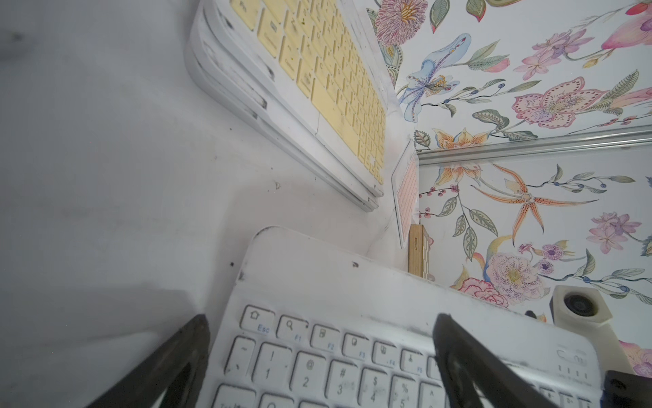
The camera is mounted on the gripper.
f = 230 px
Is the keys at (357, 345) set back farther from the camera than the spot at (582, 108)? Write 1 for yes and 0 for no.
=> 0
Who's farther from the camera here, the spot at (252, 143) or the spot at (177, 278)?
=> The spot at (252, 143).
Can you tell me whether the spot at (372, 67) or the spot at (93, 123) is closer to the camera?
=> The spot at (93, 123).
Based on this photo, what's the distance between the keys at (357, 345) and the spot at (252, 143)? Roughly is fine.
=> 12 cm.
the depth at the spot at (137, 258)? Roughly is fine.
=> 8 cm.
